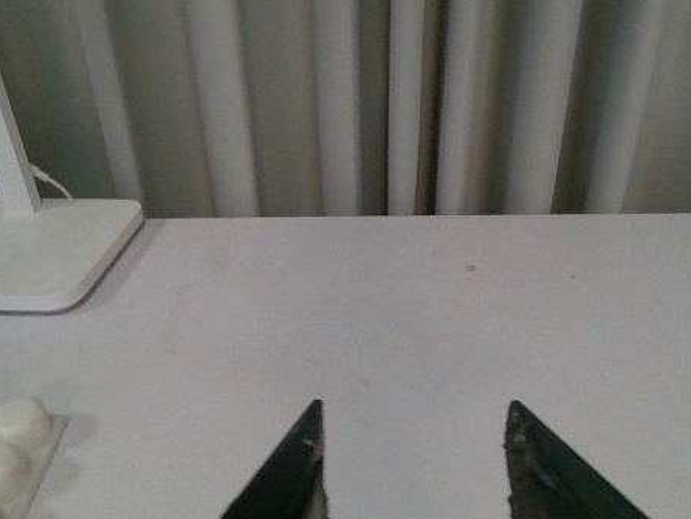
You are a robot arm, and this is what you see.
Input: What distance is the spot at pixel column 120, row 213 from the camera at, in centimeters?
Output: Close to 55.0cm.
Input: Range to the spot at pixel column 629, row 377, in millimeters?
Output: Roughly 366mm from the viewpoint.
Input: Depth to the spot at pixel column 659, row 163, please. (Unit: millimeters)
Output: It's 588mm away.
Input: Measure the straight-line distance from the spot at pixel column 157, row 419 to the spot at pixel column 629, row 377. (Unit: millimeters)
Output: 279mm or so.
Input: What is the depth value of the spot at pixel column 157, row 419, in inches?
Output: It's about 13.7in away.
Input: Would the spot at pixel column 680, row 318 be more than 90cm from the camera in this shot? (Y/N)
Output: N
